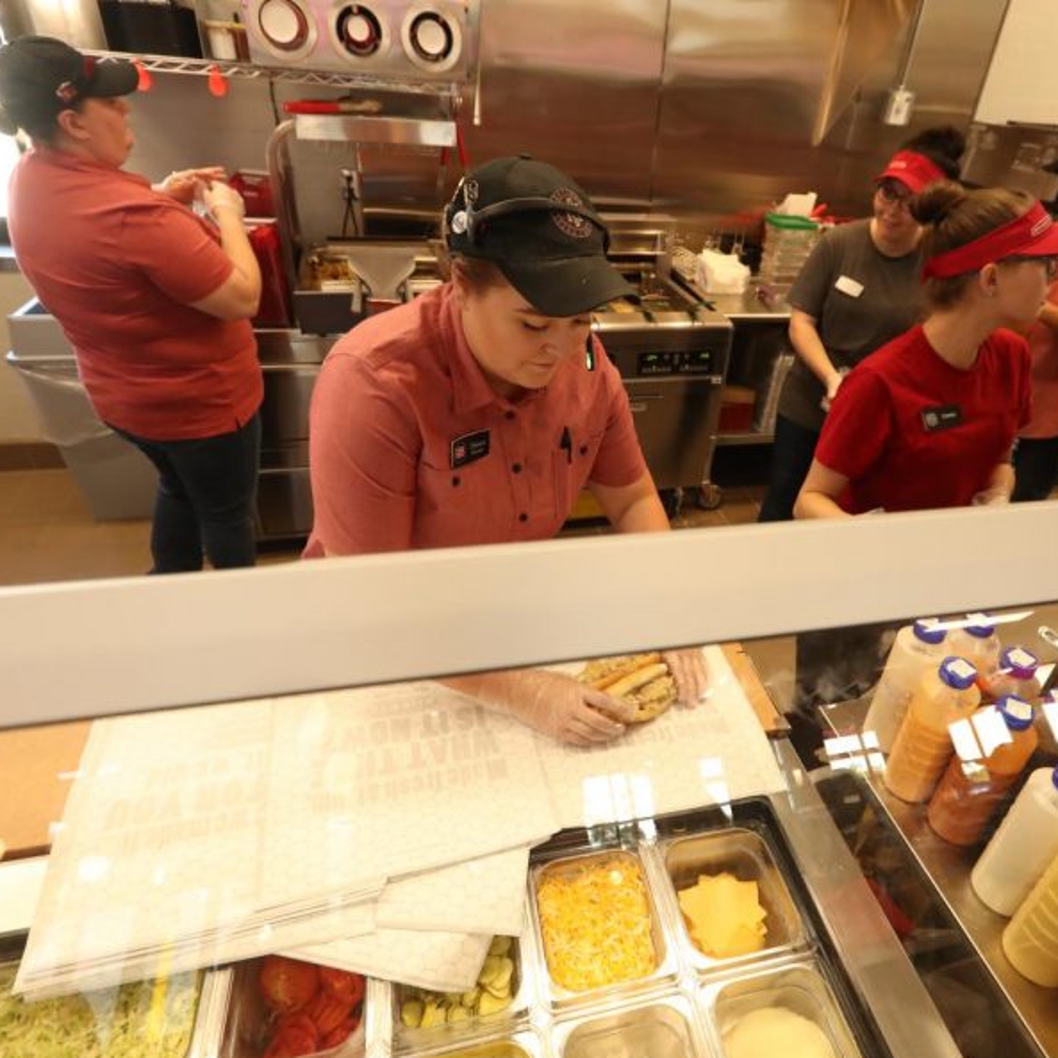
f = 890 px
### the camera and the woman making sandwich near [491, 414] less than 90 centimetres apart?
no

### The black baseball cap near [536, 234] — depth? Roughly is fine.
96 centimetres

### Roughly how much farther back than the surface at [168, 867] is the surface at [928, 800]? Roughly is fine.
17 centimetres

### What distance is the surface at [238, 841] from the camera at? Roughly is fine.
89 centimetres

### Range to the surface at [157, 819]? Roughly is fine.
88 centimetres

